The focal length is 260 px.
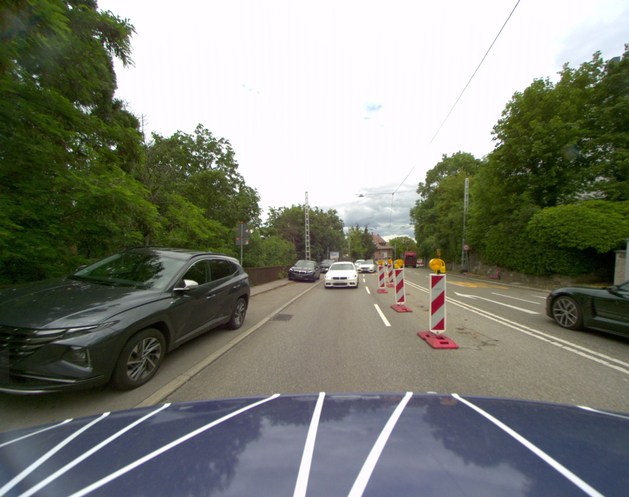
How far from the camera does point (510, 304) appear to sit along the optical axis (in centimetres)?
888

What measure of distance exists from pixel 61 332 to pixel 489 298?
12.7m

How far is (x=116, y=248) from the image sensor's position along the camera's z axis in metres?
5.11

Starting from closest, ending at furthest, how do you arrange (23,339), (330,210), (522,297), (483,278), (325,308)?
1. (23,339)
2. (325,308)
3. (522,297)
4. (483,278)
5. (330,210)

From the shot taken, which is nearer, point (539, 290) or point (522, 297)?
point (522, 297)

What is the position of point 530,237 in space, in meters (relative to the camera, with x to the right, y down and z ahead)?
(12.67, -0.65, 14.77)

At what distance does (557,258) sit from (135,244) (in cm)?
1764

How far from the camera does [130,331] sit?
2.90 m

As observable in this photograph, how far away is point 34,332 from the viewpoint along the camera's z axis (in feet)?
8.20

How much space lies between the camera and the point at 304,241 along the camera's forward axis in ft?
118

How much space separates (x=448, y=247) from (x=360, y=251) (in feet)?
112

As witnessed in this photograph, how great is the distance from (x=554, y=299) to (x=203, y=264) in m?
14.0

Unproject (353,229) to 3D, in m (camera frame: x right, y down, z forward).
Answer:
(9.92, -4.68, 65.47)

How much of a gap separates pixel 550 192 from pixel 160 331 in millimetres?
21444

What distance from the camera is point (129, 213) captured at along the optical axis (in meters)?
4.57

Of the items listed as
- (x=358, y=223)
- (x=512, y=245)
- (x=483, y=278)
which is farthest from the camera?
(x=358, y=223)

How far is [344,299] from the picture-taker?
10784 millimetres

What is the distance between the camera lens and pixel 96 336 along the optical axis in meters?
2.62

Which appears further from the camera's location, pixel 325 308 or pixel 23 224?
pixel 325 308

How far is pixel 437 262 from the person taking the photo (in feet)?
129

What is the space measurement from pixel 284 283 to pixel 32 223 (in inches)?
485

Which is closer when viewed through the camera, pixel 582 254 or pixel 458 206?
pixel 582 254

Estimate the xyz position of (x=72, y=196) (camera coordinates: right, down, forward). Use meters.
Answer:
(-3.97, -0.84, 4.44)
